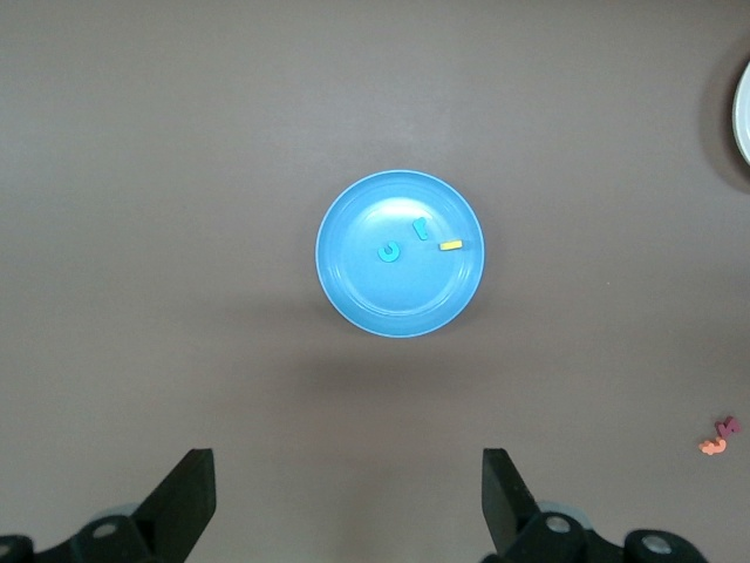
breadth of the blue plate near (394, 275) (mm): 197
